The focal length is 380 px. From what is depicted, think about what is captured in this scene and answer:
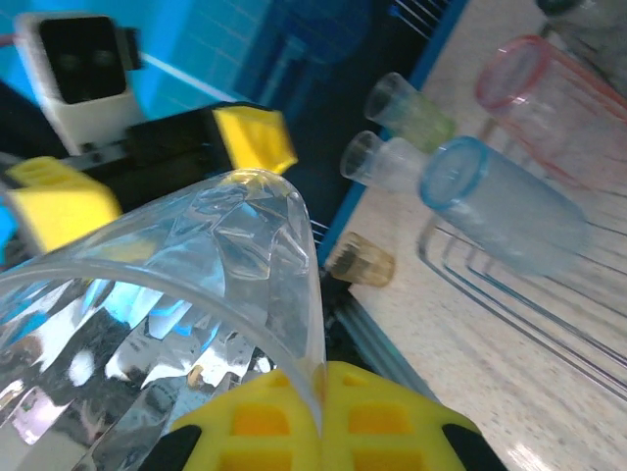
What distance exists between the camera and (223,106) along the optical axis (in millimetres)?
249

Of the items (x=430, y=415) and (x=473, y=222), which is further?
(x=473, y=222)

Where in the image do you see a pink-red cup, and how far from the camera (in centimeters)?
(549, 88), 28.5 centimeters

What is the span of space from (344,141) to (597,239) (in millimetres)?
511

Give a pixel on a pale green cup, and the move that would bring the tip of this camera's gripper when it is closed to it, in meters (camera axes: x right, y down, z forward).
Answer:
(412, 112), offset (0.147, -0.227, 0.487)

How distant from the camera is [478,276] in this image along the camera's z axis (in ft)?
1.470

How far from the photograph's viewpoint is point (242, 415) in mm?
70

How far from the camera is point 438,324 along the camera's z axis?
1.569 feet

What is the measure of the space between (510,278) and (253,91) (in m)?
0.525

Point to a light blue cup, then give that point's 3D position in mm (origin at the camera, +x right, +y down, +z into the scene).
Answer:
(509, 206), at (158, -27, 309)

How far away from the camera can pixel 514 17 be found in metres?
0.556

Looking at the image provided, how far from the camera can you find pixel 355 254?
1.846ft

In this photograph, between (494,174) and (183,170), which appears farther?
(494,174)

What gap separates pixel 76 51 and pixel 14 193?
94mm

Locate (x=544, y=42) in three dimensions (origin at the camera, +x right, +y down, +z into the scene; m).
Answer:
(0.167, -0.143, 0.276)

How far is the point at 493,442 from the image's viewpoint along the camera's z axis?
0.369 meters

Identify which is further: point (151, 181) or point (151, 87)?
point (151, 87)

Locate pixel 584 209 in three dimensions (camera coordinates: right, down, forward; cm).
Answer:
(26.5, -2.9, 37.3)

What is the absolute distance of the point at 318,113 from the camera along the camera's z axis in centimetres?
74.1

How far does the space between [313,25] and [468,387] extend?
2.058ft
